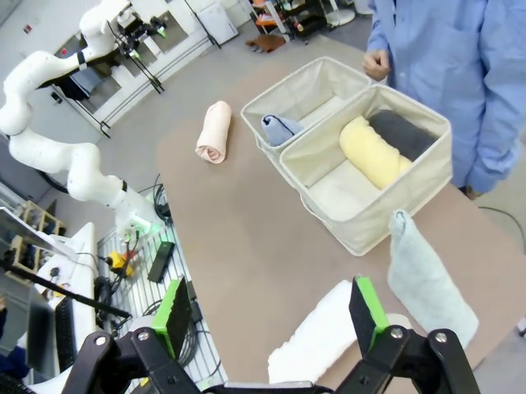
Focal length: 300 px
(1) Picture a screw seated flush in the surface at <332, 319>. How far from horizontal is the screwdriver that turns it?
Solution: 87 degrees.
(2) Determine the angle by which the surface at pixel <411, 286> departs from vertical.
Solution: 13 degrees.
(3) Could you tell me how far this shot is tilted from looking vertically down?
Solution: 43 degrees.
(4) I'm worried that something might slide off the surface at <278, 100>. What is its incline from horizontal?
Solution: 85 degrees.
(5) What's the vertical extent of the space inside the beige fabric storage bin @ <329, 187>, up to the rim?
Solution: 135 millimeters.
